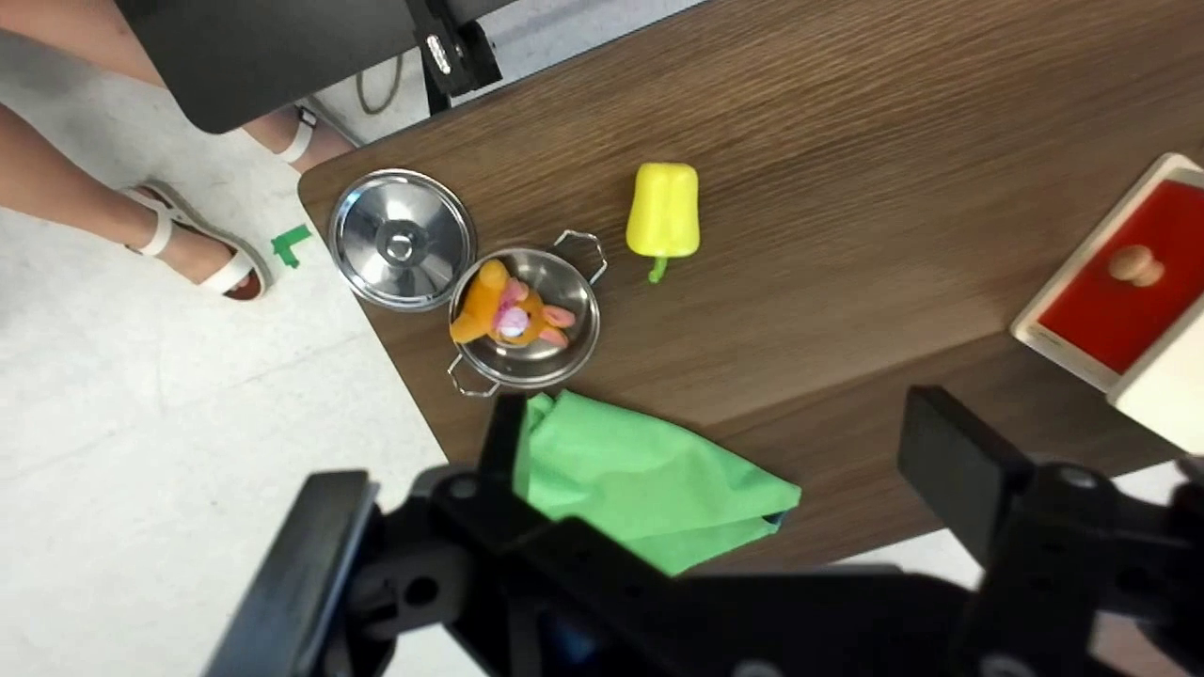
Input: Compared to 6 centimeters, is the lid wider? (yes/no)
Output: yes
Input: Find the depth of the silver pot located at <529, 368>.
Output: In camera coordinates, the silver pot located at <529, 368> has a depth of 49.8 centimeters.
Input: Quick one: the plush toy or the green cloth, which is farther out from the camera?
Output: Seen from the camera, of the green cloth and the plush toy the further one is the green cloth.
Input: Please report the distance between the lens and the lid.
Output: From the viewpoint of this photo, the lid is 46.5 centimeters away.
